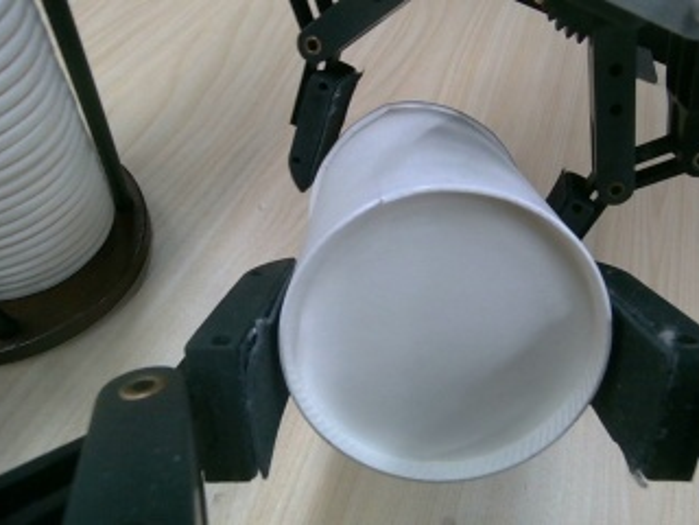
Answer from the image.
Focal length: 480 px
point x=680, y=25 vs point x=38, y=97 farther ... point x=38, y=97
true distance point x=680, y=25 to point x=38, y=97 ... 158 mm
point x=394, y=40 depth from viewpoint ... 337 mm
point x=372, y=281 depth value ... 76 mm
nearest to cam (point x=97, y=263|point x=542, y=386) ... point x=542, y=386
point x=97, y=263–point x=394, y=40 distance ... 250 mm
